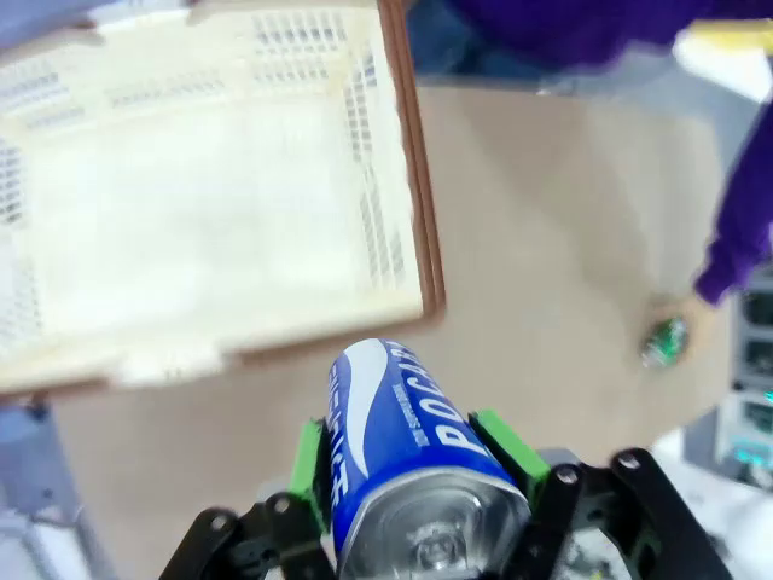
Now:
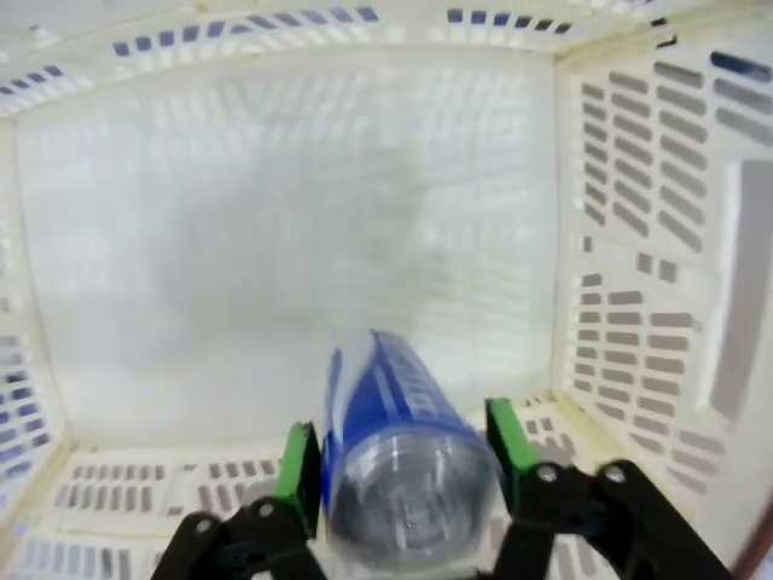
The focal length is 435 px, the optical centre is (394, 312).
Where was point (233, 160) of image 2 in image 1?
[163, 163]
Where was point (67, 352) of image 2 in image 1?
[60, 279]
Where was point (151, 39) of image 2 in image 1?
[130, 98]
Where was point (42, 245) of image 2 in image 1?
[54, 214]
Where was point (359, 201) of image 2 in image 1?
[227, 179]
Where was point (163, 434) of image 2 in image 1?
[116, 331]
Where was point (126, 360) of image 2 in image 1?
[97, 280]
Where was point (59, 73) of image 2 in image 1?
[82, 112]
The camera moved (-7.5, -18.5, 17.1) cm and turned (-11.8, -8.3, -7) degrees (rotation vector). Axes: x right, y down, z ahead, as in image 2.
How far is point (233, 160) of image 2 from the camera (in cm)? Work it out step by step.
Match in image 1: (163, 163)
Lens distortion: too large to triangulate
Depth ≈ 22.1 cm
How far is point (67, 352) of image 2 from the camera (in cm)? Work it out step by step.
Match in image 1: (60, 279)
Lens distortion: too large to triangulate
Depth ≈ 23.5 cm
